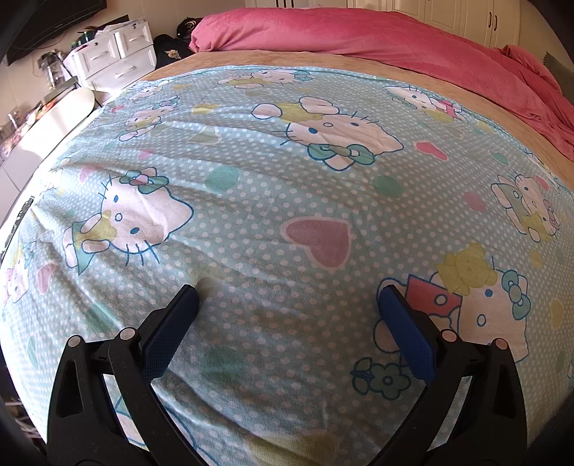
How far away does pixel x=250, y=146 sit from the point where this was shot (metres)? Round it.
0.16 metres.
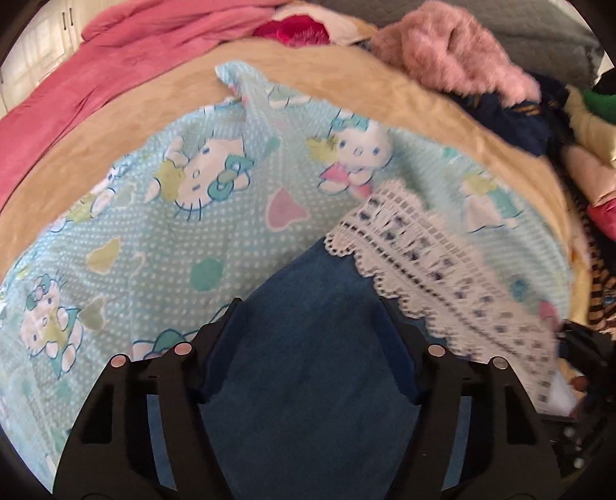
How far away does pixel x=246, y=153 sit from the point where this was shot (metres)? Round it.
0.19 metres.
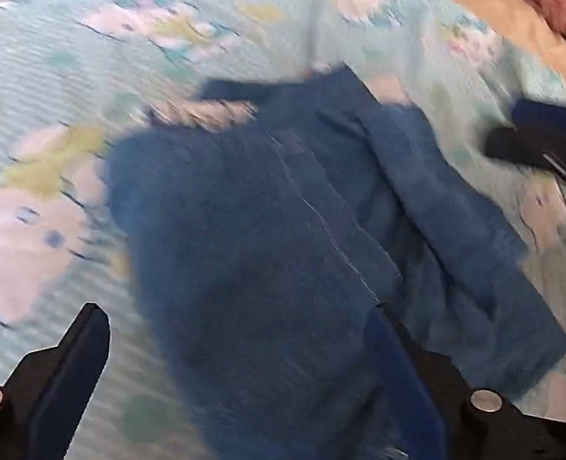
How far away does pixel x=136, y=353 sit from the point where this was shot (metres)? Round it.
0.17 metres.
